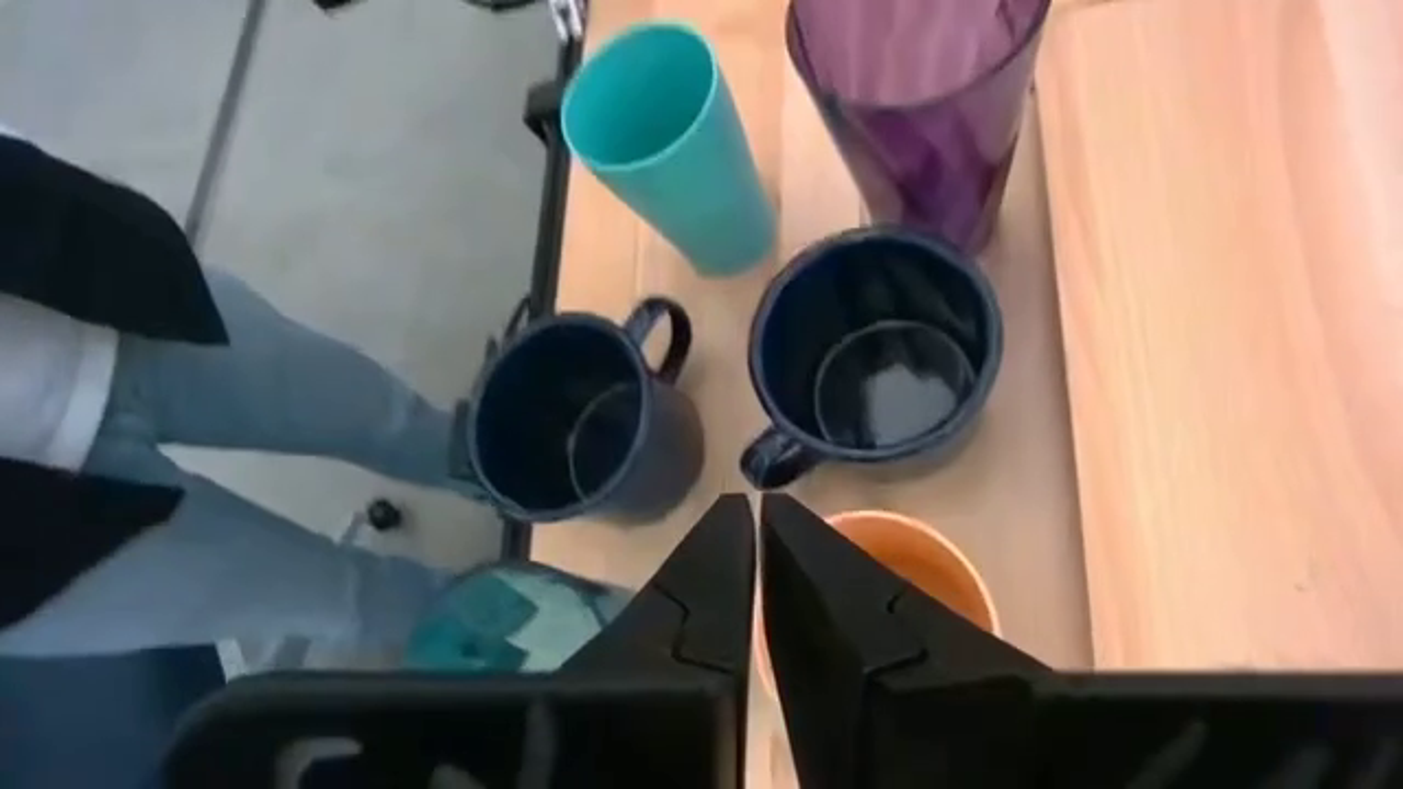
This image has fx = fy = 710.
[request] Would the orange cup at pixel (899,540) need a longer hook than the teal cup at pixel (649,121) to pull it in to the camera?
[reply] No
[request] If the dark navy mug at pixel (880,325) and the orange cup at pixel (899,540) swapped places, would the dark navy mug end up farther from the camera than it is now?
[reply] No
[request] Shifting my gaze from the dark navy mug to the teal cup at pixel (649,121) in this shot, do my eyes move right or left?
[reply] Left
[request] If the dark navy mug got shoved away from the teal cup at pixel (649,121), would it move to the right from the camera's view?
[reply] Yes
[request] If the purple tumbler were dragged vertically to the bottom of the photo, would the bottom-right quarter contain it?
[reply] Yes
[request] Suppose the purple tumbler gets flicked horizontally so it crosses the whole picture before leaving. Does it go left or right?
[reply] Left
